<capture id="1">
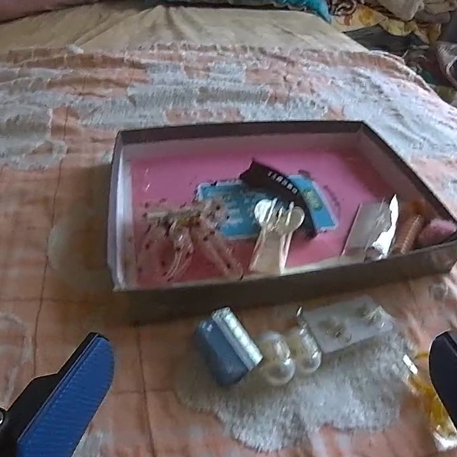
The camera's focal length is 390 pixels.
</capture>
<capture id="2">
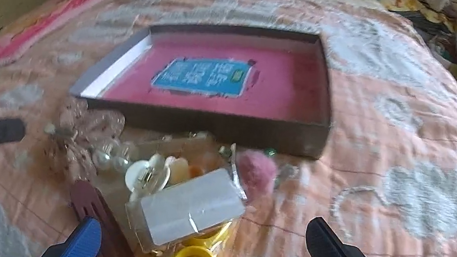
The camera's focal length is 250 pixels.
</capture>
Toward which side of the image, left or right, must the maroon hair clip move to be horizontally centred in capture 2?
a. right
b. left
a
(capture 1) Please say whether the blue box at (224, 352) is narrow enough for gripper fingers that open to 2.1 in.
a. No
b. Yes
b
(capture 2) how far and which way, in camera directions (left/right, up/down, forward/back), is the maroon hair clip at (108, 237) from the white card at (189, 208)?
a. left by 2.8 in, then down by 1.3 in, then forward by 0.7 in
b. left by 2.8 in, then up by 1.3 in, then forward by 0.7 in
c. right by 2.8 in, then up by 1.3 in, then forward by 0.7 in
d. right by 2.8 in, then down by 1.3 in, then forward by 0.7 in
a
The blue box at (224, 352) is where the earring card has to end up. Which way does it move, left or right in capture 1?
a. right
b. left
b
